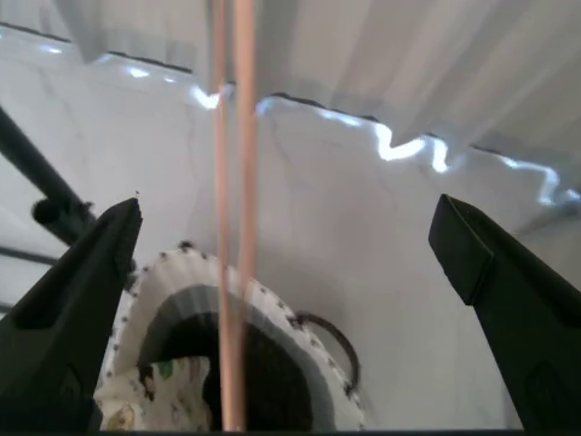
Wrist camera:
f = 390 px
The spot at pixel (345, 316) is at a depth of 111.7 centimetres.
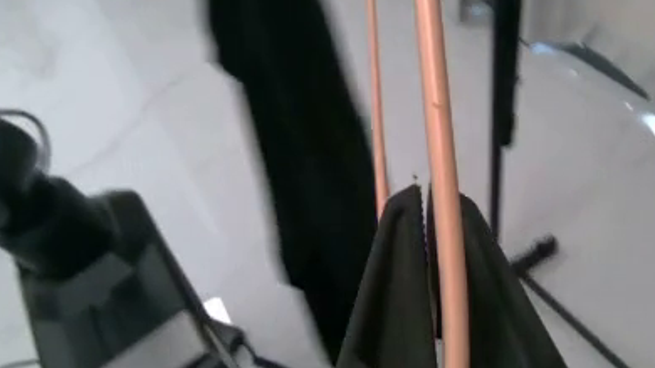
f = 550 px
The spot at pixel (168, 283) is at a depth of 53.9 centimetres.
